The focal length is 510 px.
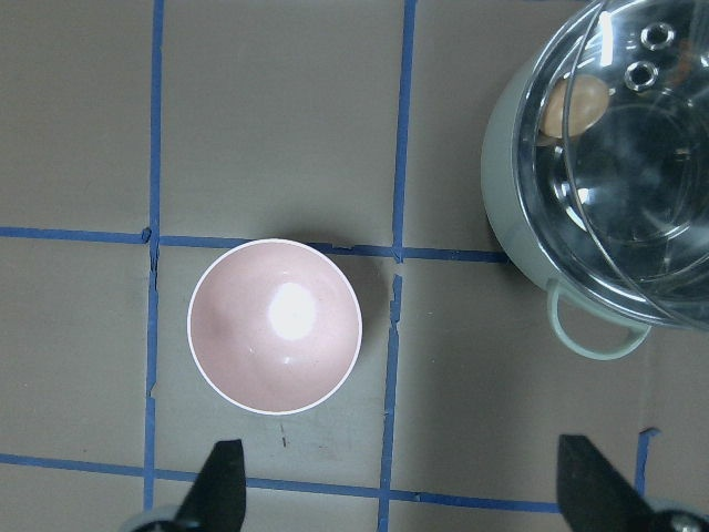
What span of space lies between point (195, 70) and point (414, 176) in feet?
0.763

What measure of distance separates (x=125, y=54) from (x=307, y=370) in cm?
34.9

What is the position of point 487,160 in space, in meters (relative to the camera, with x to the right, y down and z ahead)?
(0.098, -0.080, 0.390)

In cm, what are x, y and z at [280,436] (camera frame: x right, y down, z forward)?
(-7.8, 16.9, 50.6)

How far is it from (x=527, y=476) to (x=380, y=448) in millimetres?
143

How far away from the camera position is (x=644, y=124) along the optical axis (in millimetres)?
418

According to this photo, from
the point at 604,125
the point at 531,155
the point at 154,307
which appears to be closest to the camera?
the point at 531,155

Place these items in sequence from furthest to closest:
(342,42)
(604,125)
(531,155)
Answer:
(342,42), (604,125), (531,155)

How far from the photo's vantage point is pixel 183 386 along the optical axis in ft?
1.678

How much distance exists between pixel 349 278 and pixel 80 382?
0.296m

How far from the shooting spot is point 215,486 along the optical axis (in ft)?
0.396

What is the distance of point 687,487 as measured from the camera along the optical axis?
47.7cm

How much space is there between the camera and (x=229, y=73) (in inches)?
19.13

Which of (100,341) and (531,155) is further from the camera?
(100,341)

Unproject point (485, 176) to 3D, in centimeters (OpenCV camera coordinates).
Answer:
(9.8, -6.8, 39.7)

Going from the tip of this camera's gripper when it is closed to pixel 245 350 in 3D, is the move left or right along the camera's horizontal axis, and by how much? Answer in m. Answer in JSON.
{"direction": "left", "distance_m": 0.119}

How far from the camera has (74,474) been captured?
52.8 cm

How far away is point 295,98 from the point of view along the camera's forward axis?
1.583ft

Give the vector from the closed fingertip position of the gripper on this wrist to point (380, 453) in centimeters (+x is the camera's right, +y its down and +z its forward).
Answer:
(0.9, 12.6, 33.9)

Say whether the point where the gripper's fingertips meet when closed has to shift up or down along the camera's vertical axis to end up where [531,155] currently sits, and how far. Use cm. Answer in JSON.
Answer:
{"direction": "up", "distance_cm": 13.1}

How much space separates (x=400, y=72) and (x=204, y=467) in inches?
16.53

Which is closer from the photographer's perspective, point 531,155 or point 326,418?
point 531,155

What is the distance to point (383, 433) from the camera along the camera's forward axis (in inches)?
19.59

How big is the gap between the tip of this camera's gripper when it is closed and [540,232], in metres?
0.220

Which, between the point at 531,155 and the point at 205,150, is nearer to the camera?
the point at 531,155

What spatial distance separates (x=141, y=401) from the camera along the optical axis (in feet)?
1.693

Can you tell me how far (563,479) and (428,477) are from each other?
0.383 metres
